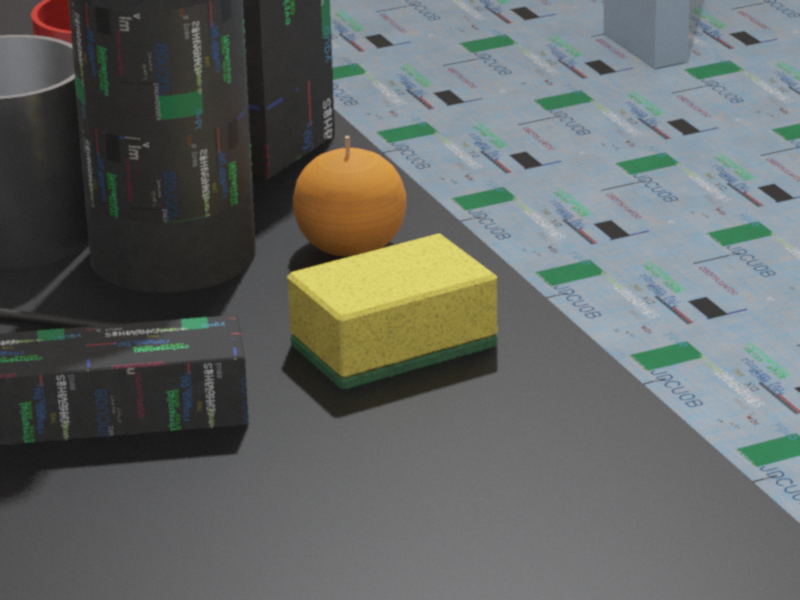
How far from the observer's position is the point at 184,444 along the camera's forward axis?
1.29m

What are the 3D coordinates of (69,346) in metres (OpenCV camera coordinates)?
(-0.156, 0.022, 1.299)

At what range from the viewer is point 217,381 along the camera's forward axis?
1.29 metres

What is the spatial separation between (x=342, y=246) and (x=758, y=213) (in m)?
2.07

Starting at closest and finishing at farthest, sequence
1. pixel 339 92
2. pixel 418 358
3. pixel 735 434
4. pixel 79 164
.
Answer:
pixel 418 358, pixel 79 164, pixel 735 434, pixel 339 92

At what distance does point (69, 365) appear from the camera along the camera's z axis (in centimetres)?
128.2

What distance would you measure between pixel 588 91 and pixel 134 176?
2.46 meters

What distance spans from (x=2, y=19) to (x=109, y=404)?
0.56 meters

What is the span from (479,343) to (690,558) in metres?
0.21

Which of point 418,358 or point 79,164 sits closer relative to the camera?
point 418,358

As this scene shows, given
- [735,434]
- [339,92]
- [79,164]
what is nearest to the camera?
[79,164]

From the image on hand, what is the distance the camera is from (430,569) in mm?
1188

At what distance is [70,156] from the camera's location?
144.8cm

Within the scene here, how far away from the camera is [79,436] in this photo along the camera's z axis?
50.94 inches

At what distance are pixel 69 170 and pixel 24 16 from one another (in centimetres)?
36.2

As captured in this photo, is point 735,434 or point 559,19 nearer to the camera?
point 735,434

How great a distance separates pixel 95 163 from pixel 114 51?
0.226 ft

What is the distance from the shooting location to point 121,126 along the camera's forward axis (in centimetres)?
139.0

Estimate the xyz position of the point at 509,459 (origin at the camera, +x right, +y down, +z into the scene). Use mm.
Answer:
(50, 73, 1269)

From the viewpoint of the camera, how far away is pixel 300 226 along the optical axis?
4.756 ft

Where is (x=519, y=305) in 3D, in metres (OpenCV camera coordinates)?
(0.061, 0.003, 1.406)

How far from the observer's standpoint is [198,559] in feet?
3.94
